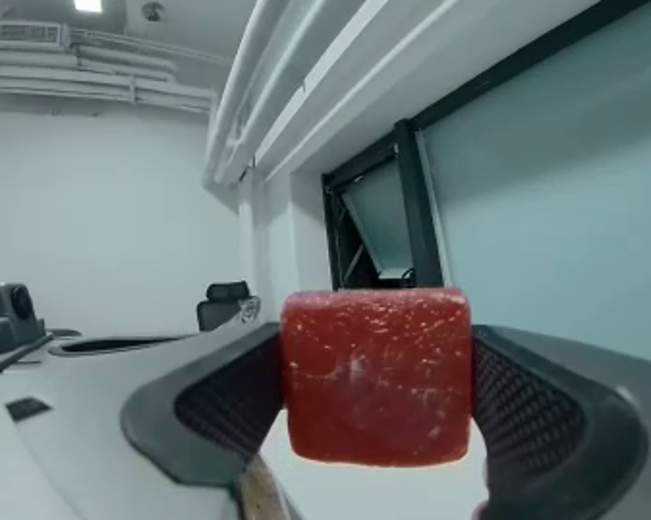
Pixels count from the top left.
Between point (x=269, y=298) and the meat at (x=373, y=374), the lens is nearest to the meat at (x=373, y=374).
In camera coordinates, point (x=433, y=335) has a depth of 9 cm.
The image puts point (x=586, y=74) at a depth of 59 cm.
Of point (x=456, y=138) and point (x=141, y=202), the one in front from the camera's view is point (x=456, y=138).
